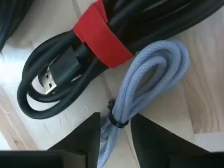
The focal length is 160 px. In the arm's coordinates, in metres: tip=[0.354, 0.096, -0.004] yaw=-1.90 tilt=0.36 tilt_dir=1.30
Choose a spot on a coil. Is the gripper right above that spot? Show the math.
Coil: pixel (68, 67)
Spot straight below the gripper: (116, 118)
Error right in the image: about -0.027 m
Error up in the image: about 0.035 m
Image right, in the arm's axes = (cos(yaw), sin(yaw)) = (cos(-1.90), sin(-1.90)) = (-0.323, -0.946)
Image up, in the arm's axes = (-sin(yaw), cos(yaw)) = (0.946, -0.323)
Move = error right * image right + error up * image up = -0.027 * (-0.323, -0.946) + 0.035 * (0.946, -0.323) = (0.042, 0.014) m
Target = tip + move = (0.354, 0.096) + (0.042, 0.014) = (0.396, 0.110) m
Distance to move = sqrt(0.042^2 + 0.014^2) = 0.044 m
Lined up (within 0.02 m)? 0.044 >= 0.02, so no
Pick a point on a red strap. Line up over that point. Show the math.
Red strap: pixel (103, 37)
Spot straight below the gripper: (116, 118)
Error right in the image: about -0.006 m
Error up in the image: about 0.053 m
Image right, in the arm's axes = (cos(yaw), sin(yaw)) = (cos(-1.90), sin(-1.90)) = (-0.323, -0.946)
Image up, in the arm's axes = (-sin(yaw), cos(yaw)) = (0.946, -0.323)
Move = error right * image right + error up * image up = -0.006 * (-0.323, -0.946) + 0.053 * (0.946, -0.323) = (0.052, -0.011) m
Target = tip + move = (0.354, 0.096) + (0.052, -0.011) = (0.406, 0.085) m
Distance to move = sqrt(0.052^2 + (-0.011)^2) = 0.053 m
Lined up before the move (within 0.02 m)? 0.053 >= 0.02, so no
